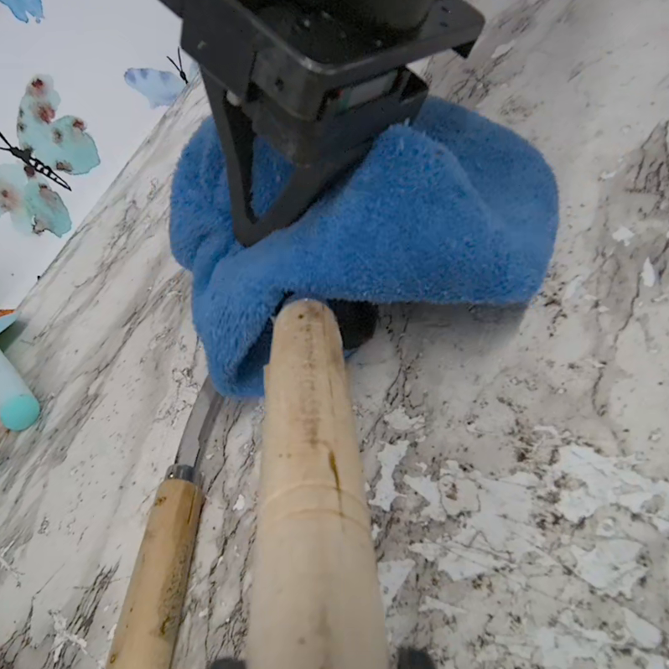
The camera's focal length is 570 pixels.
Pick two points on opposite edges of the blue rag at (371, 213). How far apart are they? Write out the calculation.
Physical size ≈ 14.2 cm
Opposite edges: (191, 272), (543, 159)
Apparent size = sqrt((543 - 191)^2 + (272 - 159)^2) = 370 px
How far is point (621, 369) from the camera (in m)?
0.190
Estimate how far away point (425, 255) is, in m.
0.181
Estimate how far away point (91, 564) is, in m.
0.278
